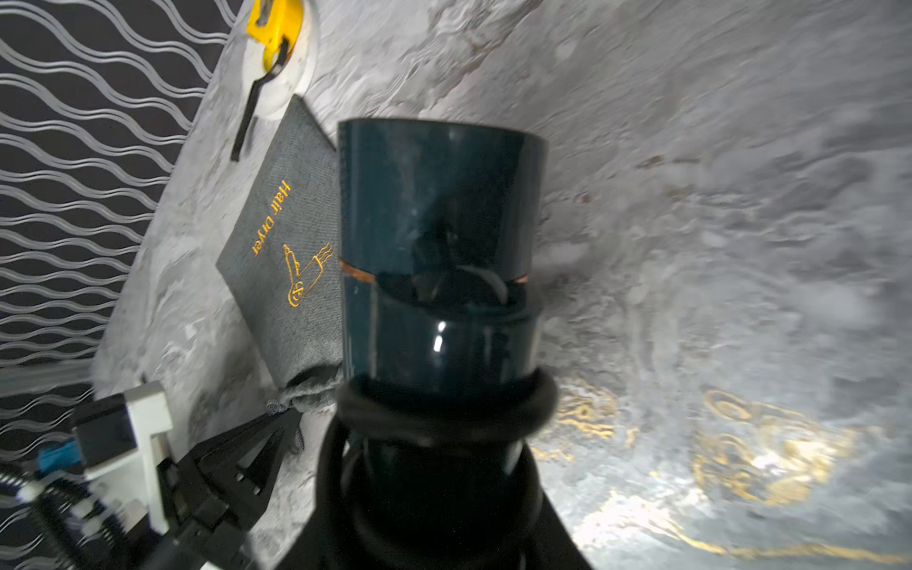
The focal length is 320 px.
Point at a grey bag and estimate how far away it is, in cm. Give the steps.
Pixel: (277, 264)
Edge pixels: (275, 134), (280, 386)
Span in pixels = √((280 - 275)² + (386 - 134)²) = 252 px
Physical span ≈ 25.3 cm
Distance from the camera = focal length · physical span / span in pixels = 320 · 25.3 / 252 = 32.1 cm
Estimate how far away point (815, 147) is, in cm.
13.6
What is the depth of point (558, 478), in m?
0.19
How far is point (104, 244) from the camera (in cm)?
56.5
